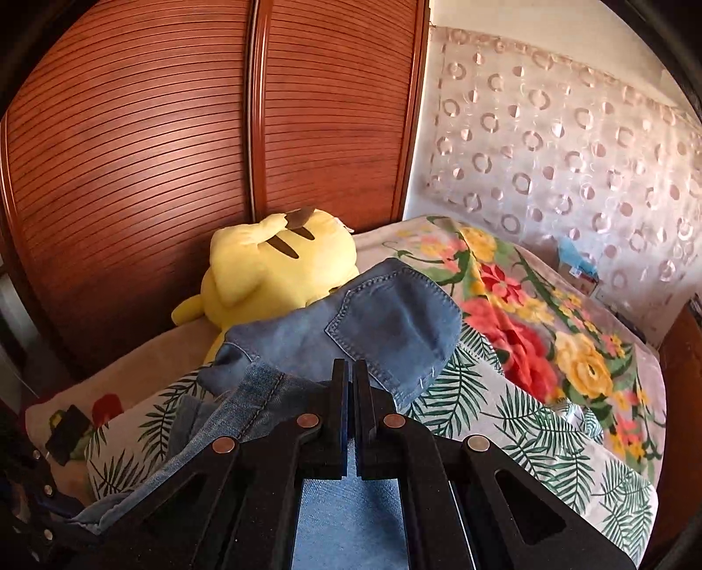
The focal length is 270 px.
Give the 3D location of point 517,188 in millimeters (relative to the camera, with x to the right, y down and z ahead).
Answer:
(1136, -751, 1435)

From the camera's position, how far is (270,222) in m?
0.566

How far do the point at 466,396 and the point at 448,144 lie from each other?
193.0cm

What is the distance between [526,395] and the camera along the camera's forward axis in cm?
28.7

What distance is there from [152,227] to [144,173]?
13.7 centimetres

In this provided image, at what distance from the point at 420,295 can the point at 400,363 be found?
9.1 cm

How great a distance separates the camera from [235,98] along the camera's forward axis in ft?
1.572

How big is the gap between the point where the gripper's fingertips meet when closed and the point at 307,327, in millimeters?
155

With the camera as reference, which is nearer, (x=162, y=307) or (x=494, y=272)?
(x=162, y=307)

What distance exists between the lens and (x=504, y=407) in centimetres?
27.5

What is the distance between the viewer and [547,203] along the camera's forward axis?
1323 mm

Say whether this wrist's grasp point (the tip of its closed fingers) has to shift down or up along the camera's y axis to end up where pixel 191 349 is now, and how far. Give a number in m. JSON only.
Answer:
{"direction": "down", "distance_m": 0.077}

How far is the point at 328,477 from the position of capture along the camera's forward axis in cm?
6.4

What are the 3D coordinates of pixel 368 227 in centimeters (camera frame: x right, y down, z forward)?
(8.9, -30.8, 110.6)

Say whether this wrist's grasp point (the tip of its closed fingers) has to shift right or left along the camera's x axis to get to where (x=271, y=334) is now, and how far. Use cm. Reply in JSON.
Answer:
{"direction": "left", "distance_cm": 7.6}

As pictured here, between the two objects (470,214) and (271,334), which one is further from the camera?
(470,214)

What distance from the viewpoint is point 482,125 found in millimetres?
1380

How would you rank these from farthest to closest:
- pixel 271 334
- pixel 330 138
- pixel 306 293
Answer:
pixel 330 138
pixel 306 293
pixel 271 334

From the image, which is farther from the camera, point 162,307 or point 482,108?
point 482,108

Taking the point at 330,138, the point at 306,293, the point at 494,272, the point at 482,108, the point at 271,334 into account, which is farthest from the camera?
the point at 482,108

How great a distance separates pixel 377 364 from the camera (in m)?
0.267

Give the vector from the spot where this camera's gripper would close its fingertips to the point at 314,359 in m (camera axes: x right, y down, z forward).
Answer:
(-0.033, 0.020, 0.129)

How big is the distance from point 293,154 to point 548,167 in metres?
1.579

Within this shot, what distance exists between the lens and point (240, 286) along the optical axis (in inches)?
19.69

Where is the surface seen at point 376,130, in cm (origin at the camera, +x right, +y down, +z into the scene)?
(10.4, -61.9, 83.6)

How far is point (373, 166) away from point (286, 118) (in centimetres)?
43.2

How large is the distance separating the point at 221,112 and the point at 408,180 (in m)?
0.862
